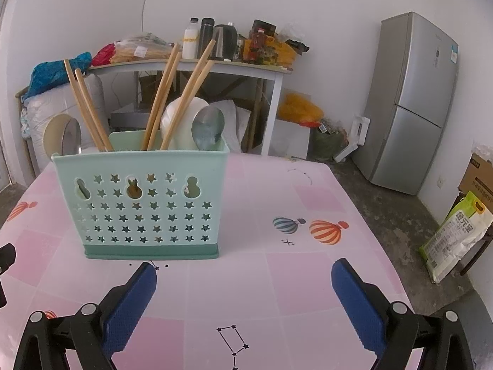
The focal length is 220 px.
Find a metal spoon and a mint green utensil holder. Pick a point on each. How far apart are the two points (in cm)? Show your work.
Metal spoon: at (209, 128), depth ≈ 20.4 cm
Mint green utensil holder: at (146, 201), depth ≈ 20.7 cm
Difference in the image plane ≈ 9.7 cm
Depth difference = 20.7 - 20.4 = 0.3 cm
Straight-line distance = sqrt(difference in the image plane^2 + depth difference^2) = sqrt(9.7^2 + 0.3^2) = 9.7 cm
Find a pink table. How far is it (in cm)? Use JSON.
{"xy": [280, 288], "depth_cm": 24.9}
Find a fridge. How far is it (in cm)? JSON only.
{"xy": [411, 108], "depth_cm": 121.7}
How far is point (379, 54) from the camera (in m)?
1.414
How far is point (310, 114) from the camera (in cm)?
179.1
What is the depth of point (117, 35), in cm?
140.5
